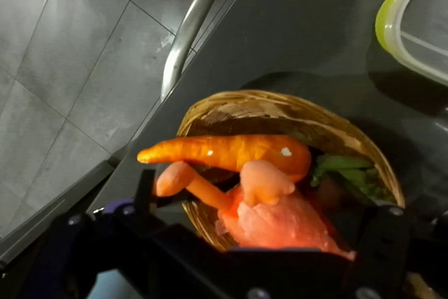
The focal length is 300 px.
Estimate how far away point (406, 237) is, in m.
0.094
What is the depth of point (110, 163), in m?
1.437
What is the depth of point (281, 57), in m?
0.286
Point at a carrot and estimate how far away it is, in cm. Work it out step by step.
Position in the image: (224, 152)
Edges: (160, 142), (310, 161)
Apparent size = √((310 − 160)² + (161 − 142)²) = 151 px
True size ≈ 12.4 cm
Distance from the camera = focal length × true size / apparent size = 300 × 12.4 / 151 = 24.6 cm
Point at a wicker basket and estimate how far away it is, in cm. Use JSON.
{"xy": [244, 111], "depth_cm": 25.3}
